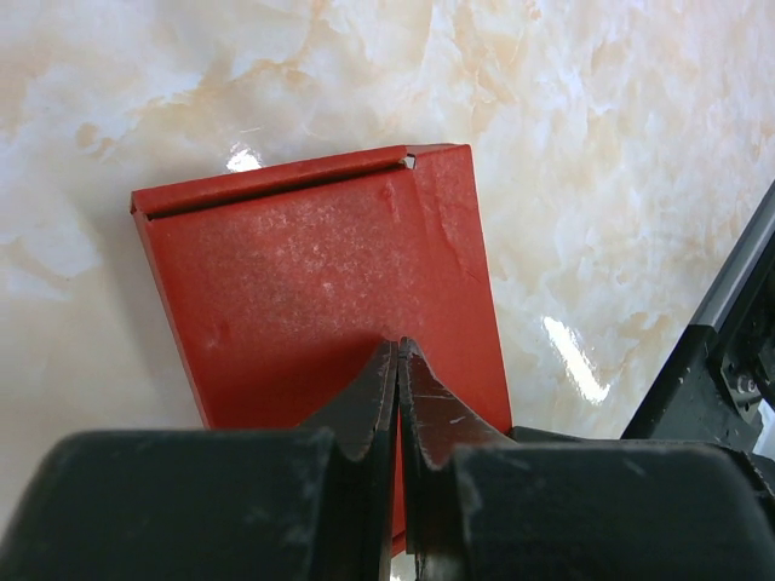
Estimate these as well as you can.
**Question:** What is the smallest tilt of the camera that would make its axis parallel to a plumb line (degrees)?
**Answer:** 32

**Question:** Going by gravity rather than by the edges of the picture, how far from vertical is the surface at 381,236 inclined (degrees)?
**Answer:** 86

